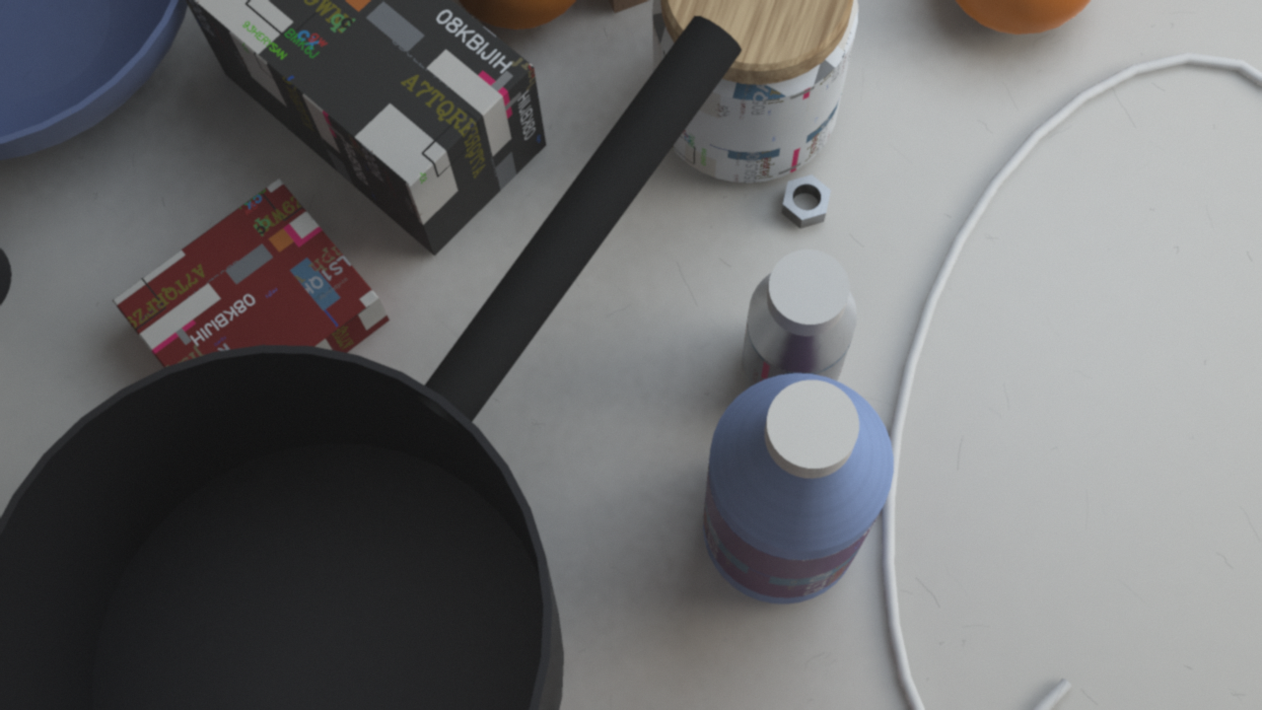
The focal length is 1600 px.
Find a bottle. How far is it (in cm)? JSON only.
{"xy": [794, 486], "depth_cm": 53.6}
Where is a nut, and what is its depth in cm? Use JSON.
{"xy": [812, 189], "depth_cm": 70.8}
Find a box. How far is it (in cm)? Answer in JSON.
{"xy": [253, 287], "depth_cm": 67.4}
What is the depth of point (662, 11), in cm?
63.9
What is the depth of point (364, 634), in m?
0.651
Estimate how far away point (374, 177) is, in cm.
67.2
